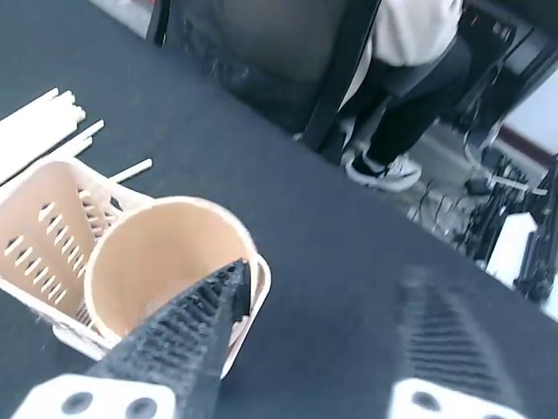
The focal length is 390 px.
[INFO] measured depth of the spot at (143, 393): 7.4 cm.
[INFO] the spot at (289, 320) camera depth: 37.4 cm.
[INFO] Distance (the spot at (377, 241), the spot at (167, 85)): 31.5 cm.
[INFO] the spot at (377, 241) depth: 43.9 cm.
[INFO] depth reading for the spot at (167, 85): 49.3 cm.
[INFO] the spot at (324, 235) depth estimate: 42.9 cm.
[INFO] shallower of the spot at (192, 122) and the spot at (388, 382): The spot at (388, 382).
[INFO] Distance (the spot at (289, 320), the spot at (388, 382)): 10.6 cm.
